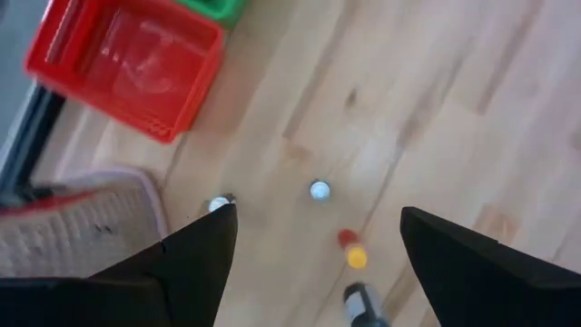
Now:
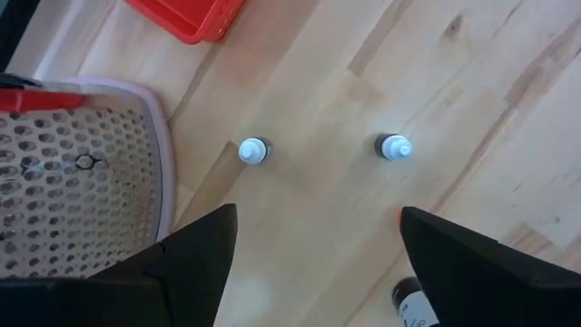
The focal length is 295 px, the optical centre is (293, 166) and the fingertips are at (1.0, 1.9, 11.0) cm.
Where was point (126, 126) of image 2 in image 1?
[127, 200]
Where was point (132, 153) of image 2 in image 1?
[134, 218]
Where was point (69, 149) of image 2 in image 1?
[86, 225]
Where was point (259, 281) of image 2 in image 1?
[241, 299]
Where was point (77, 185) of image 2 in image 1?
[93, 249]
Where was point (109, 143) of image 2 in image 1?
[116, 214]
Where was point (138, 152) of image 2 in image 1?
[138, 216]
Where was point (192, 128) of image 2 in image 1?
[176, 193]
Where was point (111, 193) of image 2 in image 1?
[119, 250]
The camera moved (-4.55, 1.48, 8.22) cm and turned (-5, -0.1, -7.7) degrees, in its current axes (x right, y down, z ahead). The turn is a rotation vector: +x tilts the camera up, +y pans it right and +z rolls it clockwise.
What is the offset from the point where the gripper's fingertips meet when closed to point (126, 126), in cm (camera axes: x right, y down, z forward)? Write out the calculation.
Same point in image 1: (127, 200)
Lens distortion: small
Without the rotation = (127, 200) rotated by (5, 0.1, 7.7) degrees = (127, 152)
Shift in y = 152 - 126 = 26 px
Pixels from centre = 152 - 166 = -14 px
Depth = (focal length * move down - pixels from centre * move ahead) / shift = (295 * 1.48 - (-14) * 8.22) / 26 = (436.6 - (-115.08)) / 26 = 551.68 / 26 = 21.2 cm
Right of the camera = (x - centre x) * depth / focal length = (126 - 293) * 21.2 / 295 = -12.0 cm
Down from the camera = (y - centre y) * depth / focal length = (126 - 166) * 21.2 / 295 = -2.9 cm
Offset = (right, down, depth) - fingertips = (-12.0, -2.9, 21.2) - (1.0, 1.9, 11.0) = (-13.0, -4.8, 10.2) cm
If I closed now, would that point be between the fingertips? no
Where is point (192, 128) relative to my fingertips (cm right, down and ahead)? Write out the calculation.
Same point in image 1: (176, 193)
Lens distortion: small
Without the rotation = (176, 193) rotated by (5, 0.1, 7.7) degrees = (176, 151)
Shift in y = 151 - 128 = 23 px
Pixels from centre = 151 - 166 = -15 px
Depth = (focal length * move down - pixels from centre * move ahead) / shift = (295 * 1.48 - (-15) * 8.22) / 23 = (436.6 - (-123.3)) / 23 = 559.9 / 23 = 24.3 cm
Right of the camera = (x - centre x) * depth / focal length = (192 - 293) * 24.3 / 295 = -8.3 cm
Down from the camera = (y - centre y) * depth / focal length = (128 - 166) * 24.3 / 295 = -3.1 cm
Offset = (right, down, depth) - fingertips = (-8.3, -3.1, 24.3) - (1.0, 1.9, 11.0) = (-9.3, -5.0, 13.3) cm
If I closed now, would that point be between the fingertips? no
